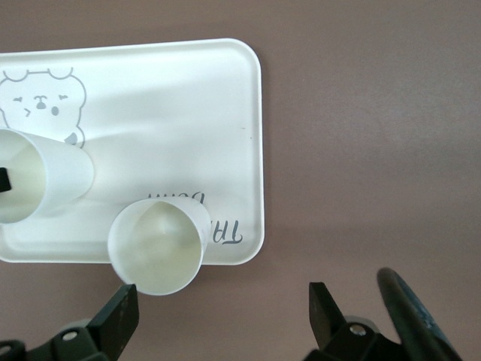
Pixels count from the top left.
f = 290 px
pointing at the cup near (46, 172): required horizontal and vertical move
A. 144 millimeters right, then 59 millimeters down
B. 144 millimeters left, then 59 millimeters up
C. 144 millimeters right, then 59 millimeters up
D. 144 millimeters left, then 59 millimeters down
B.
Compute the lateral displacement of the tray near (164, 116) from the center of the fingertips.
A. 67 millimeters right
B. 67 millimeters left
B.
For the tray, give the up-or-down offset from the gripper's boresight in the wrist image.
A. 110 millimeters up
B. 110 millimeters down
A.
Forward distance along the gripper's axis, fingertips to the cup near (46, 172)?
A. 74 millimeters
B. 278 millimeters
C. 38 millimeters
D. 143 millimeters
A.
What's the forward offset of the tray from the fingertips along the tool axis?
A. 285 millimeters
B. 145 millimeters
B.
